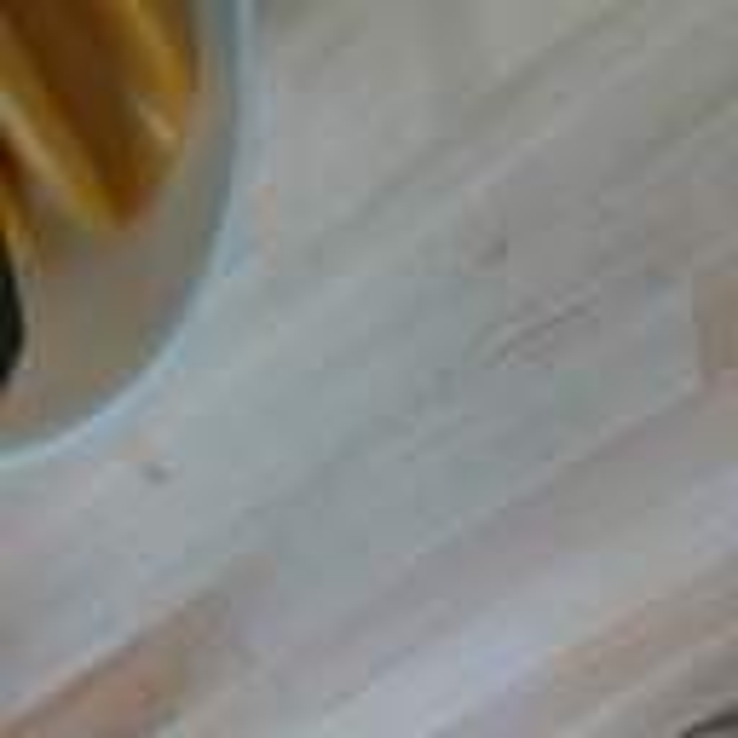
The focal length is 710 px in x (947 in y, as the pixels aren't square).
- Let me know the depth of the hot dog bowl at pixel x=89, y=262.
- 14.9 centimeters
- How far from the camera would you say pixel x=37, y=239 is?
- 14.9 centimeters
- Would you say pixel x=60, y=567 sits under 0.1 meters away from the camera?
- No
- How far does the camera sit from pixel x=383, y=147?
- 17.8 centimeters
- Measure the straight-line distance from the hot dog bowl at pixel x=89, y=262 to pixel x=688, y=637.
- 25.9 centimeters
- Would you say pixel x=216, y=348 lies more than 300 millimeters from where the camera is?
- No
